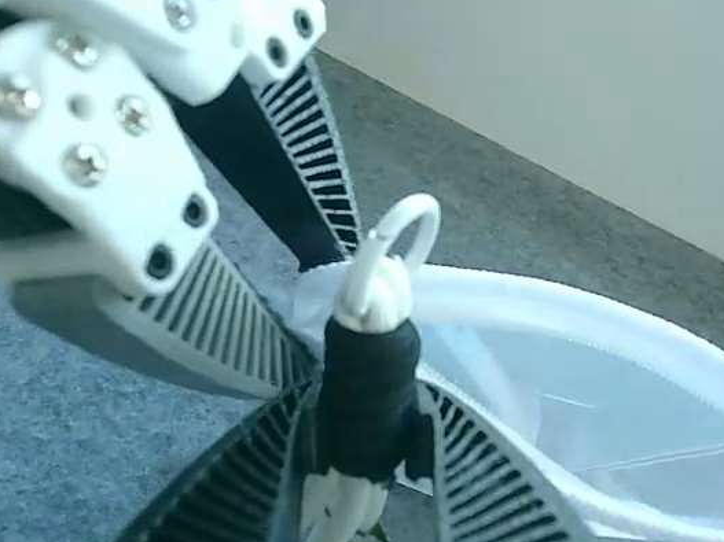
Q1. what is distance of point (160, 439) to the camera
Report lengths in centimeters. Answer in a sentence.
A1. The camera is separated from point (160, 439) by 30.2 centimeters.

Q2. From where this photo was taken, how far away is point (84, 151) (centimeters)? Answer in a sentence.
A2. Looking through the camera, point (84, 151) is about 8.2 centimeters away.

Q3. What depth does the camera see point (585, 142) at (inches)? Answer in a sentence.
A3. Seen from the camera, point (585, 142) lies at a depth of 21.6 inches.

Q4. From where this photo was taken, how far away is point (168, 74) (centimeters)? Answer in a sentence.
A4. The distance between the lens and point (168, 74) is 9.5 centimeters.

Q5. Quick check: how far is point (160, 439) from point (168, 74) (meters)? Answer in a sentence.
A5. Point (160, 439) and point (168, 74) are 0.243 meters apart.

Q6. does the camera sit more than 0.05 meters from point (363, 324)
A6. Yes

